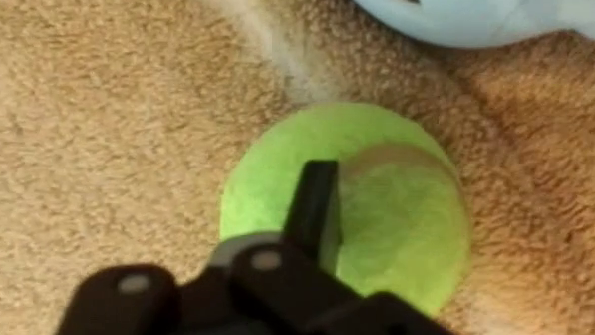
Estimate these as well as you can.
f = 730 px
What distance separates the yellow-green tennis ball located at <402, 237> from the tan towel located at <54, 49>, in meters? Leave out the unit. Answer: 0.136
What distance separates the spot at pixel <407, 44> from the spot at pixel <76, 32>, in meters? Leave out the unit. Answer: 0.106
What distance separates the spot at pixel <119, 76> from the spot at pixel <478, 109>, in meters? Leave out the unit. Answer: 0.113
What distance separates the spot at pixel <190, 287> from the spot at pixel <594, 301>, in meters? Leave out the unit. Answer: 0.132
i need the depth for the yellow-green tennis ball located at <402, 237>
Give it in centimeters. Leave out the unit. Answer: 17.1
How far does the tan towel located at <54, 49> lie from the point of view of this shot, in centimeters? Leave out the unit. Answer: 24.3
